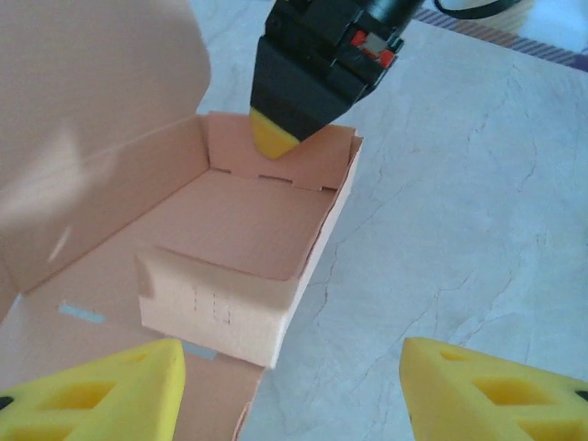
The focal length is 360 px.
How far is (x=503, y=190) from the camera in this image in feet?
1.115

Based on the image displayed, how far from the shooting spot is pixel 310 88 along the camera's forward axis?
0.617 ft

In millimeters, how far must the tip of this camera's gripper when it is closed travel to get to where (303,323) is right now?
170

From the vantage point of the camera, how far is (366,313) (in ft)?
0.868

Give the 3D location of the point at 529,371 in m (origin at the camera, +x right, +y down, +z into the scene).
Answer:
(0.048, 0.030, 0.070)

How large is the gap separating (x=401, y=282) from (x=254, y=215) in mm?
140

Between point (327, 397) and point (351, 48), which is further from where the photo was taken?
point (327, 397)

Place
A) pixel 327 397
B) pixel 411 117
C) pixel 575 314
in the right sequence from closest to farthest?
pixel 327 397 → pixel 575 314 → pixel 411 117

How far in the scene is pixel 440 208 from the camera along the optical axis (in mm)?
324

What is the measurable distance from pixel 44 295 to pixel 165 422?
0.097 metres

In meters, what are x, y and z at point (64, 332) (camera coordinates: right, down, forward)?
(-0.083, 0.041, 0.132)

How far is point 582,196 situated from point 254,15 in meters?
0.451

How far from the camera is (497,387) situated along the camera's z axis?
7.1cm

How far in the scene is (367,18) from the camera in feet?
0.502

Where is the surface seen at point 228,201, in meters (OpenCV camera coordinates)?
(-0.036, -0.012, 0.217)

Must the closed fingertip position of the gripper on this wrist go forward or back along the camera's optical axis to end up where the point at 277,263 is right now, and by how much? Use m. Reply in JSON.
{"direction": "forward", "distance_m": 0.078}

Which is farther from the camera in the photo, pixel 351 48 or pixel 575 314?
pixel 575 314

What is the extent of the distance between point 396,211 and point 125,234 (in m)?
0.225

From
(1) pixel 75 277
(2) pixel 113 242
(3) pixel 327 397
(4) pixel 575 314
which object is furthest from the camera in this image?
(4) pixel 575 314

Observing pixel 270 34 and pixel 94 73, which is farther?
pixel 270 34

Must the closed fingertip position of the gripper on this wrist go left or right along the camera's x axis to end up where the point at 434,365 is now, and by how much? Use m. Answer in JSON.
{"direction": "right", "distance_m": 0.029}

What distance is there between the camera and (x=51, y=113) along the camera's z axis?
0.147 m

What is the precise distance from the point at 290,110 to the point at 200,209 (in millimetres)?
75

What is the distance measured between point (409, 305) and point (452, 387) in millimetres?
215

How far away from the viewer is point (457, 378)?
68 mm

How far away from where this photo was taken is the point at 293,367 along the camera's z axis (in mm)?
241

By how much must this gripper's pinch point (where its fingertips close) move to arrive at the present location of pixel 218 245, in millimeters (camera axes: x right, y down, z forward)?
(-36, -23, 87)
